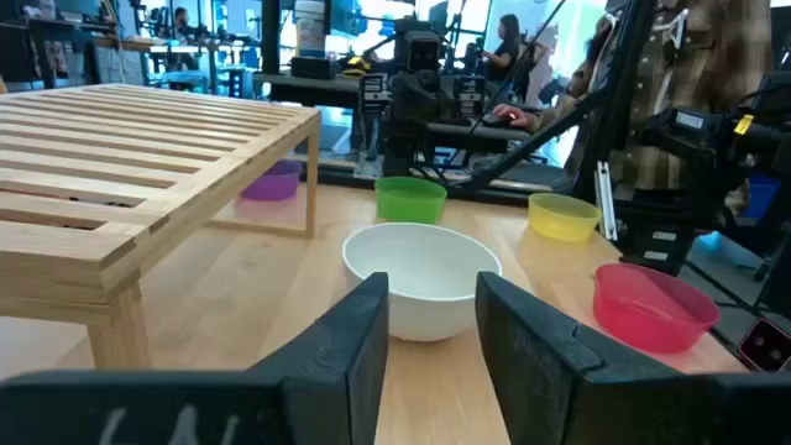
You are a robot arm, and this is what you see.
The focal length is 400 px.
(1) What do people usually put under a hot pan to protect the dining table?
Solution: A trivet or heat-proof mat
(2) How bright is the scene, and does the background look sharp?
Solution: The scene is brightly lit, but the background looks rather soft and the windows are washed out.
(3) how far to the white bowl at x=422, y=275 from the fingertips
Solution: About 12.2 inches.
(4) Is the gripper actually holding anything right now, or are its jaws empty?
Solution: The jaws are open with nothing clearly gripped, though a bowl sits just beyond them.
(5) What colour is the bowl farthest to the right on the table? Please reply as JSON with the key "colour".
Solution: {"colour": "pink"}
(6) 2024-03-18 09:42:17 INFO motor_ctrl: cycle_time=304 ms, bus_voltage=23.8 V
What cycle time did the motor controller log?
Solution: The logged cycle time was 304 ms.
